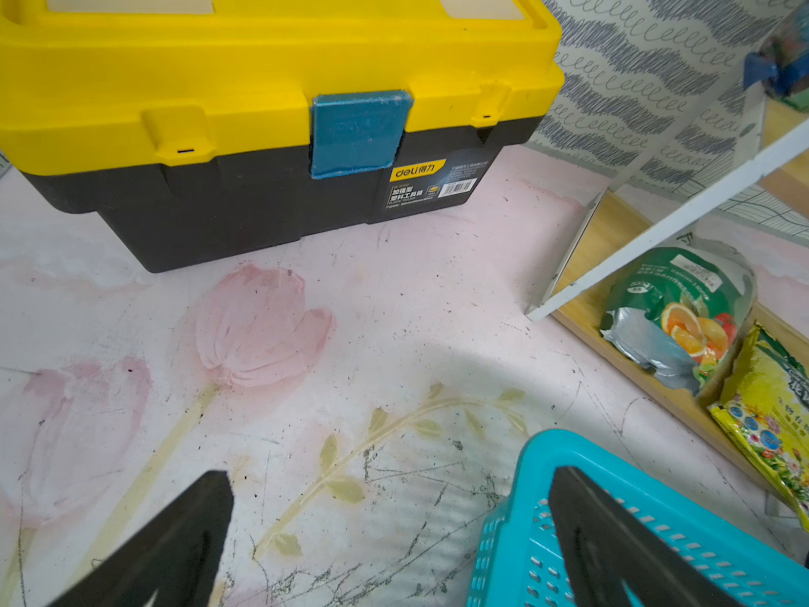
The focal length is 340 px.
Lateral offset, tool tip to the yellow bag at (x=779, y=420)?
right 34.4 cm

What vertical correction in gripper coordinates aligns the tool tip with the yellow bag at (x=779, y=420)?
down 14.0 cm

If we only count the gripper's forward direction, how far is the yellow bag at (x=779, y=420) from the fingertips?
15.9 cm

